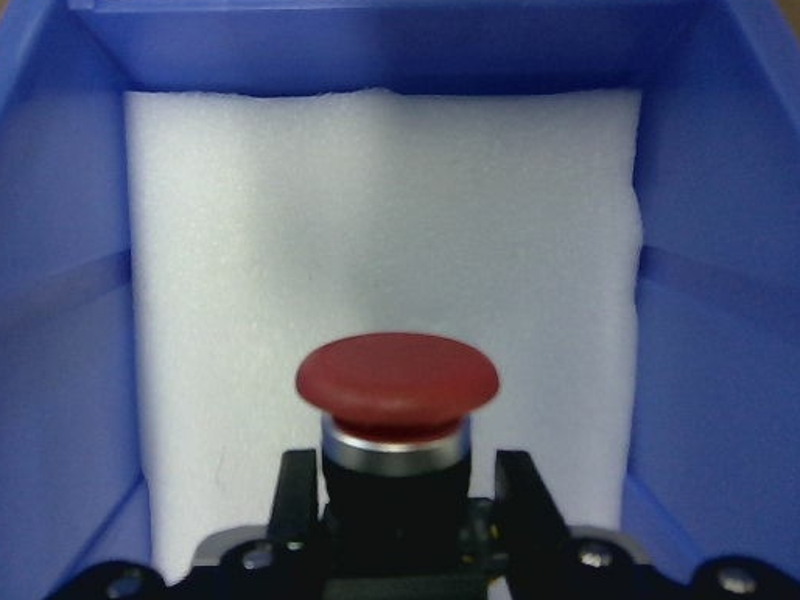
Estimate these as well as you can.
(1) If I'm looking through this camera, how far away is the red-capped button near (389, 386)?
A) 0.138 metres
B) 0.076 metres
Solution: A
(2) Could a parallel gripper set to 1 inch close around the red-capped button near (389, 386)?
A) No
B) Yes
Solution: A
